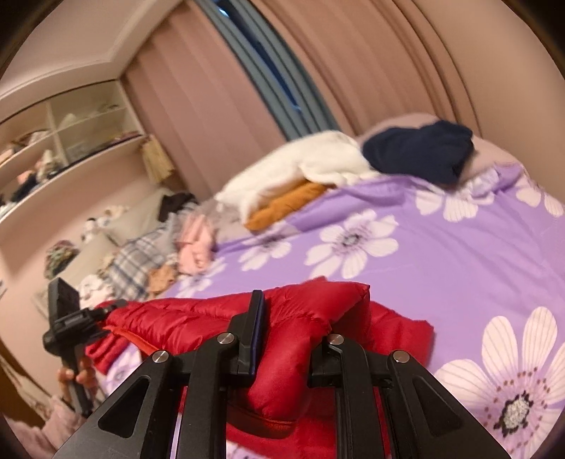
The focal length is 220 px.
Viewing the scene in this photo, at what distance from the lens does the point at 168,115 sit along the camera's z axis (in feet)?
4.157

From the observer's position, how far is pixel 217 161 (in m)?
1.427

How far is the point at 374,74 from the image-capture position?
33.13 inches

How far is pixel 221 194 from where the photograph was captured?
74.7cm

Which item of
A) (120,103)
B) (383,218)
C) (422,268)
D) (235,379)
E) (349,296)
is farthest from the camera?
(120,103)

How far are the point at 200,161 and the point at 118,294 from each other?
1.076 meters

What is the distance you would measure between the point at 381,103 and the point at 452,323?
1162 mm

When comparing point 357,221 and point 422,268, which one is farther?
point 357,221

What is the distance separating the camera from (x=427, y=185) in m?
0.413

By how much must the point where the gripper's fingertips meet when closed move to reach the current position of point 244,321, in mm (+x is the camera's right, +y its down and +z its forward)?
(-17, 0, -37)

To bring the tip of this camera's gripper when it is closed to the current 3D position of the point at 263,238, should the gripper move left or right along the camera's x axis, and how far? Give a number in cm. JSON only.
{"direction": "left", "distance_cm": 5.7}

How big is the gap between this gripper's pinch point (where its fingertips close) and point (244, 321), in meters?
0.041

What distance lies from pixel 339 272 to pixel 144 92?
1836 millimetres

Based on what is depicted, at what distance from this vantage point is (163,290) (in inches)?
33.67

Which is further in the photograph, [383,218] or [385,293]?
[383,218]

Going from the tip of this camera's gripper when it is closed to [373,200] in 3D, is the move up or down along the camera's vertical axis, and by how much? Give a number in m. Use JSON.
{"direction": "up", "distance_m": 0.132}

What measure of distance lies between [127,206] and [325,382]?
173.5 cm

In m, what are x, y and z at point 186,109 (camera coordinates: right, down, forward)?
(-0.660, -0.900, 1.220)

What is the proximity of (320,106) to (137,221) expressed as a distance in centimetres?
134.8

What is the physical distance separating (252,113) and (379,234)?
3.649 ft

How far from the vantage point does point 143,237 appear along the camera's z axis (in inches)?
44.53

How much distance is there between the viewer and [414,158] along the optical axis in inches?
16.97

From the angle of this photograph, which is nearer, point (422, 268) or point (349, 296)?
point (349, 296)

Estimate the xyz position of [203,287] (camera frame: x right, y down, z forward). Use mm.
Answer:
(-261, 162, 694)

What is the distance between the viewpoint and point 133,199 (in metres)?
1.374

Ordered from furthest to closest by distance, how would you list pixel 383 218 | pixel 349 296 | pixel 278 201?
1. pixel 278 201
2. pixel 383 218
3. pixel 349 296

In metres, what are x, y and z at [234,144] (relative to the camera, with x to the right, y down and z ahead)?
(-0.307, -0.620, 1.319)
